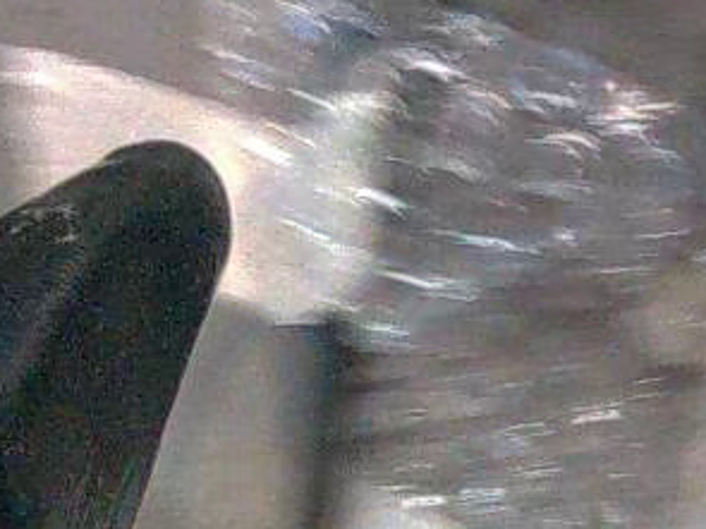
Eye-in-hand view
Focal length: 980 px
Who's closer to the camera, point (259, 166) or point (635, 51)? point (635, 51)
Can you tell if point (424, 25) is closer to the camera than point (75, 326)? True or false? False
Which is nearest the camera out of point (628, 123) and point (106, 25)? point (628, 123)
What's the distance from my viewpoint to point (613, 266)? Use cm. 11.2
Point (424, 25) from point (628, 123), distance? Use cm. 2.6
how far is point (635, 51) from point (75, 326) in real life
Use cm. 6.2
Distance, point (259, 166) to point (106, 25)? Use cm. 2.8
